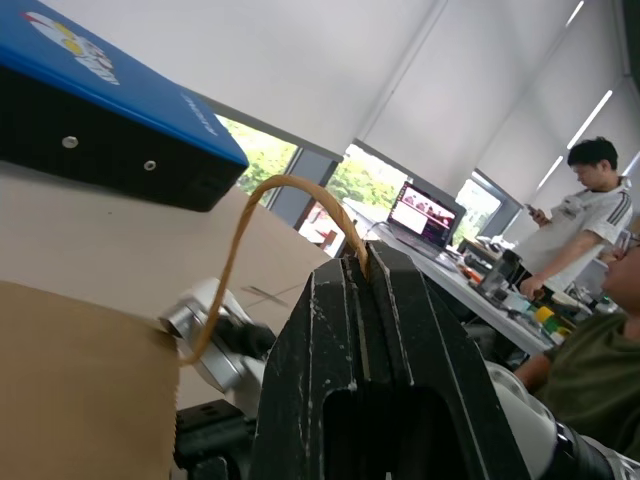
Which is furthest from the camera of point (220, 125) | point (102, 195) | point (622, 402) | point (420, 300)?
point (622, 402)

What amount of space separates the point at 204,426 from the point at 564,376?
1015mm

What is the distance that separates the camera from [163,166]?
45.3cm

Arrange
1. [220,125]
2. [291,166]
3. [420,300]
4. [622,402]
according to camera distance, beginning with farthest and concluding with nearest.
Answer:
[291,166]
[622,402]
[220,125]
[420,300]

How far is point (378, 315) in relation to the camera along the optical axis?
71 mm

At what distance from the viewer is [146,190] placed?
466 millimetres

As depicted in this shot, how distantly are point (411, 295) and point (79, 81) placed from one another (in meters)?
0.391

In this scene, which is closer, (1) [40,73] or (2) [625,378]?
(1) [40,73]

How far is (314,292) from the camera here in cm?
7.3

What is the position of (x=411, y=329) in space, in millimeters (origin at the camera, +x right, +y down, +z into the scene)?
(14, 14, 63)

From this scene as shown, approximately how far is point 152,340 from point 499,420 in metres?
0.158

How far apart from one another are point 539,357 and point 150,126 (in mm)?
1074

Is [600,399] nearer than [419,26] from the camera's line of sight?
Yes

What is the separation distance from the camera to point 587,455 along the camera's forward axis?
252mm

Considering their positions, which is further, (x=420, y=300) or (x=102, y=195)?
(x=102, y=195)

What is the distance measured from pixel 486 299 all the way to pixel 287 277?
1.077 metres

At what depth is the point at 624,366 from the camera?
34.26 inches

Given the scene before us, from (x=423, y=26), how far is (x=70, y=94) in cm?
140.8

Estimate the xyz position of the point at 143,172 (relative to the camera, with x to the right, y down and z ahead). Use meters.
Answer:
(-0.201, -0.077, 0.444)

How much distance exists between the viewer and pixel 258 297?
1.462 feet

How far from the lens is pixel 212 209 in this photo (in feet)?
1.943

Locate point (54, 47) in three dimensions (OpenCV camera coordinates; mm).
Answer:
(-247, -178, 361)

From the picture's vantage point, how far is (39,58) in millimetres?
325
